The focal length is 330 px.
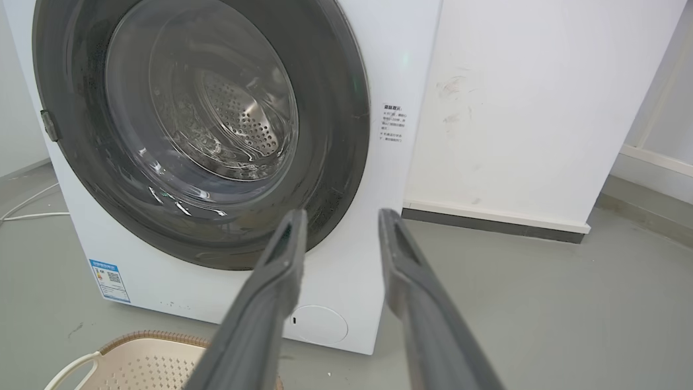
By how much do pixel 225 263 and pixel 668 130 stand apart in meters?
1.620

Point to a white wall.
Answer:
[543, 97]

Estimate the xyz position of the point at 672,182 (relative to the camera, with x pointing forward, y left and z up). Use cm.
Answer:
(128.2, -128.4, 4.9)

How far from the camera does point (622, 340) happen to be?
76.2 cm

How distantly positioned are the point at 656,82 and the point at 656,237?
0.559 m

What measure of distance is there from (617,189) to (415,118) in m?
1.361

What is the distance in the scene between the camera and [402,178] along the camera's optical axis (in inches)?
17.98

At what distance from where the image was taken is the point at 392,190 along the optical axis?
1.536 ft

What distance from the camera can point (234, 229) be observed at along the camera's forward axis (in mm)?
512

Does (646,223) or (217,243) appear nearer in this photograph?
(217,243)

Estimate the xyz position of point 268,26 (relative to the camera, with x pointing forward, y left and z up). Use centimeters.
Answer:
(37.0, 8.9, 19.0)

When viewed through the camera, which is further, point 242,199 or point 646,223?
point 646,223

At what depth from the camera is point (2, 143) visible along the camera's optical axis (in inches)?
40.74

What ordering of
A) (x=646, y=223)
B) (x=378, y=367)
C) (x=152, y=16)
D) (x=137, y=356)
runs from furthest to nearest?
(x=646, y=223) → (x=378, y=367) → (x=137, y=356) → (x=152, y=16)

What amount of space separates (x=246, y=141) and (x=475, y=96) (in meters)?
0.693

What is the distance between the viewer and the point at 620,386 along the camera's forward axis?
0.659m

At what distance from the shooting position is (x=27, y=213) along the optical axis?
100.7 cm

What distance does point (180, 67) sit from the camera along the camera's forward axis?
18.81 inches
